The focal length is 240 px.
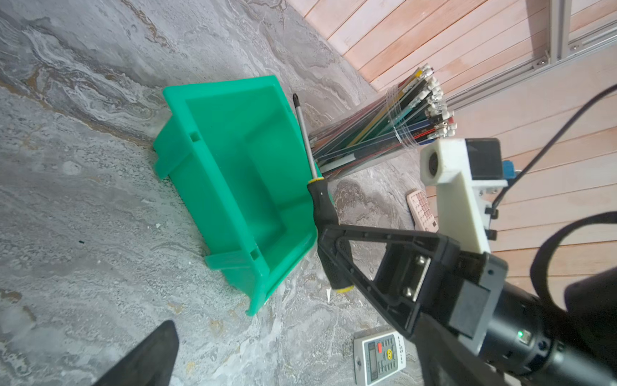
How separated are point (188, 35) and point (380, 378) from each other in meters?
0.483

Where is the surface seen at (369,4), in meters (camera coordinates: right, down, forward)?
(0.122, -0.355, 0.484)

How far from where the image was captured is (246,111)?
0.255m

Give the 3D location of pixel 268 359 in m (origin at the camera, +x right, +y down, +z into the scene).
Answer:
(-0.042, 0.160, 0.246)

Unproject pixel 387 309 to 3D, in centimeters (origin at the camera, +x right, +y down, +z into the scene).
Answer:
(5.0, 6.9, 15.6)

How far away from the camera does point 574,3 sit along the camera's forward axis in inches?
20.29

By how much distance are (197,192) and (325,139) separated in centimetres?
21.1

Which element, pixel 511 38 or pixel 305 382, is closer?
pixel 305 382

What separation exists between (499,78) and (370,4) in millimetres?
459

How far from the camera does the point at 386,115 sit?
29.5 centimetres

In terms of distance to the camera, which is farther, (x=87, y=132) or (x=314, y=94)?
(x=314, y=94)

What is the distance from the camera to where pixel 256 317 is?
0.248 meters

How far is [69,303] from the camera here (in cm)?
15.3

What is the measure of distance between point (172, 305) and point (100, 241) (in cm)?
7.2

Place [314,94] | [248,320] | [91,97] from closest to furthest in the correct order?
1. [91,97]
2. [248,320]
3. [314,94]

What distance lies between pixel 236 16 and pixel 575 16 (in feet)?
2.368

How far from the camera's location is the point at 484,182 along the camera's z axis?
0.165m

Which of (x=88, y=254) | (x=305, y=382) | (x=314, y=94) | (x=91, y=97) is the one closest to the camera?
(x=88, y=254)

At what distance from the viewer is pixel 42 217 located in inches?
5.99

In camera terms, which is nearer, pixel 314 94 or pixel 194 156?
pixel 194 156

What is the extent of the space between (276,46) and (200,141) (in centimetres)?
28.9

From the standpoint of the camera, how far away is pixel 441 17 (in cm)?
52.6

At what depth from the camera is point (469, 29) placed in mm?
560
